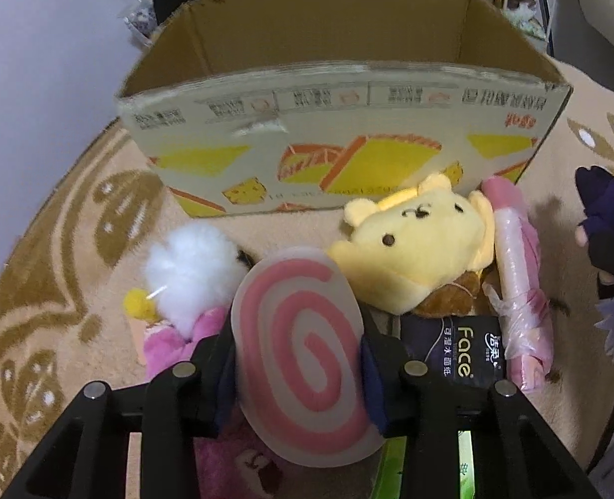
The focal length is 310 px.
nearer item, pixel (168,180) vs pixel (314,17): pixel (168,180)
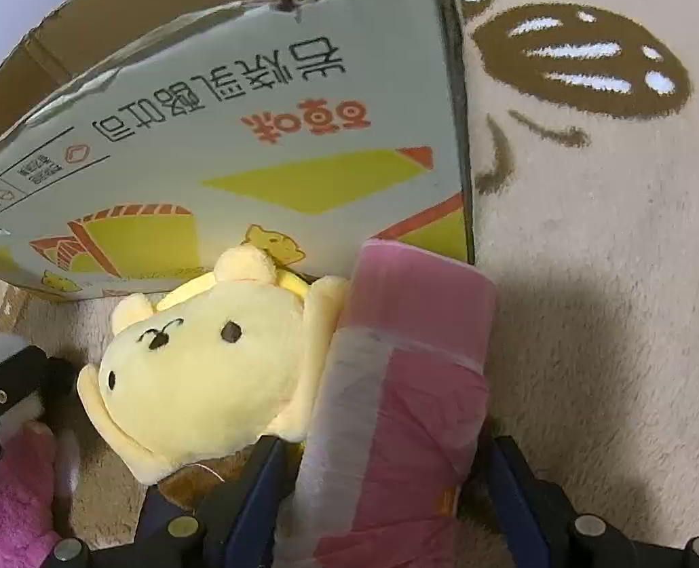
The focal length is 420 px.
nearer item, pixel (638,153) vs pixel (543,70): pixel (638,153)
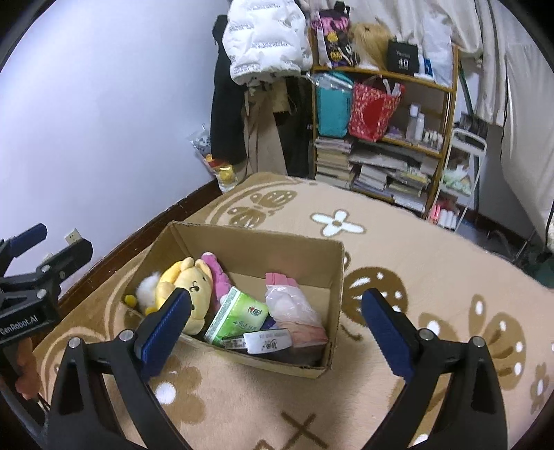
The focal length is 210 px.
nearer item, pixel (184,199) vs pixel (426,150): pixel (426,150)
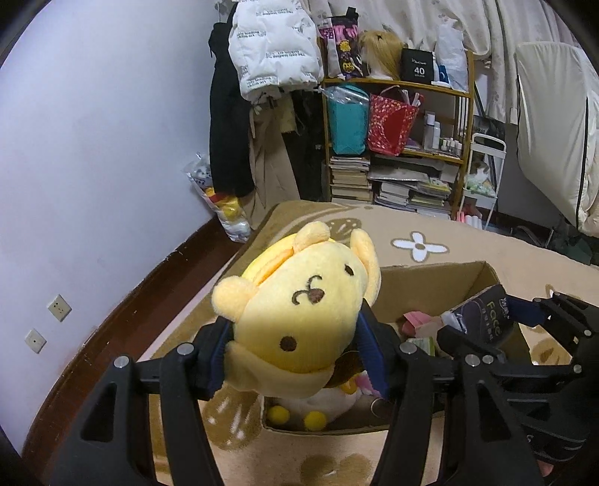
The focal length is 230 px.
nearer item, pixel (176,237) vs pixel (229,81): pixel (229,81)
